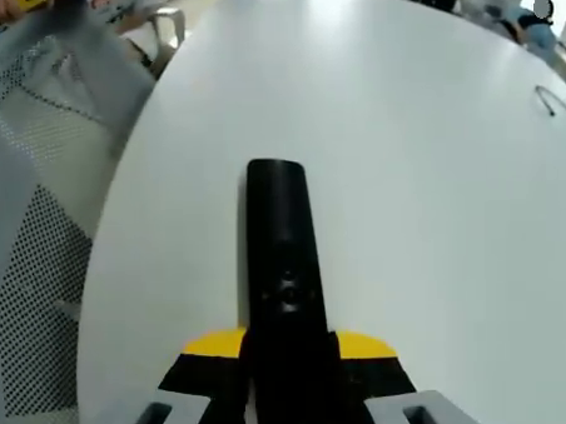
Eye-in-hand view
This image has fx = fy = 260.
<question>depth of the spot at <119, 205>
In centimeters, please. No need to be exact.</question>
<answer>16 cm</answer>
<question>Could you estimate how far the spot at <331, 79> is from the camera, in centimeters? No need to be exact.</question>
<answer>23 cm</answer>
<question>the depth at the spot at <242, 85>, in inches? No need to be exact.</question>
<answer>9 in</answer>
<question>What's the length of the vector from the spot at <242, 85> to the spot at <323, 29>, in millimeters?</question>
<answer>187 mm</answer>
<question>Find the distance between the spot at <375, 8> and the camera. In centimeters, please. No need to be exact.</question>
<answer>40 cm</answer>
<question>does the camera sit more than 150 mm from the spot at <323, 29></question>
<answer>yes</answer>
